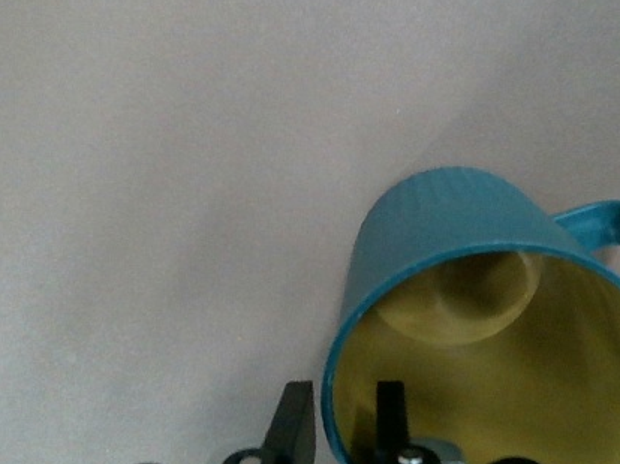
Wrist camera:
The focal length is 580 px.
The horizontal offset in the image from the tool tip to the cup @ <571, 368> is 7 centimetres right.
